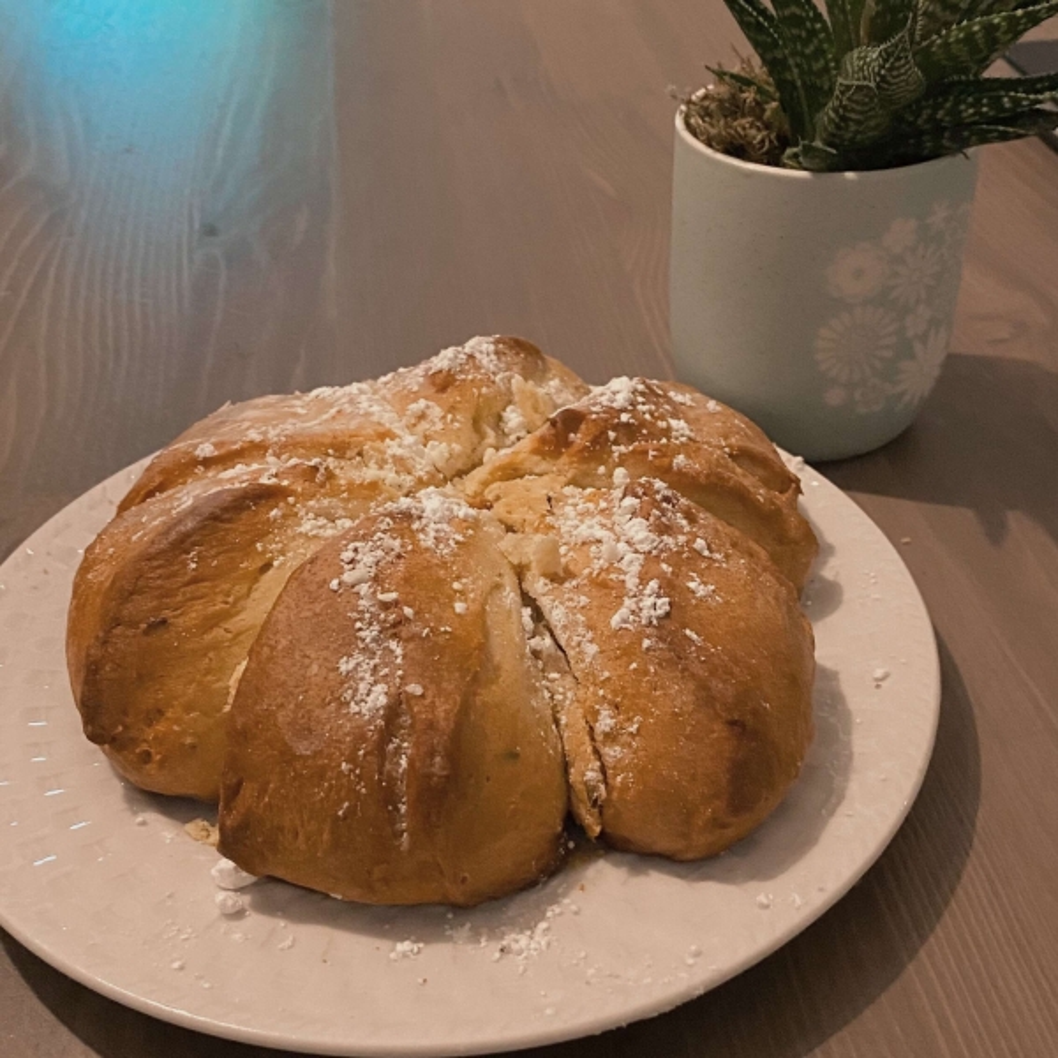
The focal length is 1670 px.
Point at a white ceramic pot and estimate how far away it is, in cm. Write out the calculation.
Pixel: (815, 290)
Opposite edges: (674, 223), (946, 353)
Span in pixels = √((946 - 674)² + (353 - 223)²) = 301 px
Real span ≈ 9.7 cm
Distance from the camera = focal length × real span / span in pixels = 1670 × 9.7 / 301 = 53.8 cm
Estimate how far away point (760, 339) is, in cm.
54.4
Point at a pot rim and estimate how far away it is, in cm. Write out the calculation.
Pixel: (820, 177)
Opposite edges: (676, 131), (972, 163)
Span in pixels = √((972 - 676)² + (163 - 131)²) = 298 px
Real span ≈ 9.0 cm
Distance from the camera = focal length × real span / span in pixels = 1670 × 9.0 / 298 = 50.4 cm
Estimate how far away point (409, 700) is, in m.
0.40
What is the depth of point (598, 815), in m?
0.41
